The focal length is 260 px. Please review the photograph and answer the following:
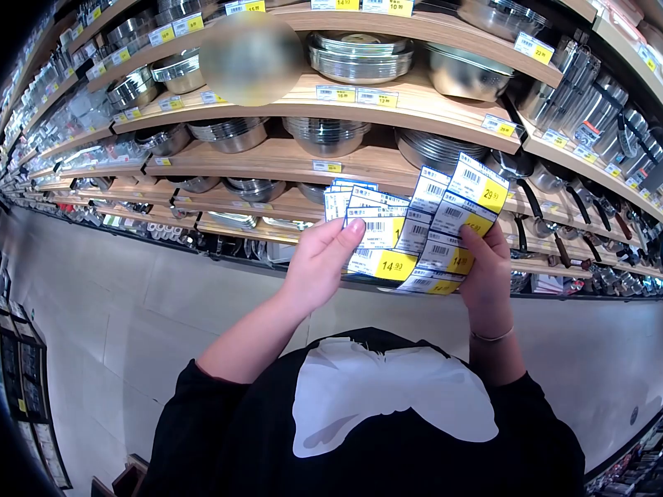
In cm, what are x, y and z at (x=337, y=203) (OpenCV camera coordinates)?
(0.5, -4.2, 23.5)

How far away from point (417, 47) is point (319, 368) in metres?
0.64

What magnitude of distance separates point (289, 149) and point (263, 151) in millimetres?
89

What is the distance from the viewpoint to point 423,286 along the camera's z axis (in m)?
0.26

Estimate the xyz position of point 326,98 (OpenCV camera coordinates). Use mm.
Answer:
(-18, -307, 457)

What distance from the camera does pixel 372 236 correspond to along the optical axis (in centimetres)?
22.6

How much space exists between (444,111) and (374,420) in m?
0.53

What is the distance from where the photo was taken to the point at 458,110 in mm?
432

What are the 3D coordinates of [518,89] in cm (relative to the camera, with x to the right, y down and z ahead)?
(46.7, -41.5, 42.4)

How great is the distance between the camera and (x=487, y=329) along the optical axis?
240mm

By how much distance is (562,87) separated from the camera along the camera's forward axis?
0.29 metres

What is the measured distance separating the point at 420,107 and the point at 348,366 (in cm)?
48.4

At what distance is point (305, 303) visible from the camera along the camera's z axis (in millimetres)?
221

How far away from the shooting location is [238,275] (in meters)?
1.30

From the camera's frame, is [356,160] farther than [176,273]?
No

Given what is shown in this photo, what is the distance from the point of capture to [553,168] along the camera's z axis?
61.7cm

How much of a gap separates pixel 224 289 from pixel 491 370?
50.80 inches

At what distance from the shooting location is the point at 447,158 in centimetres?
57.2

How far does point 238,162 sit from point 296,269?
67.0 cm
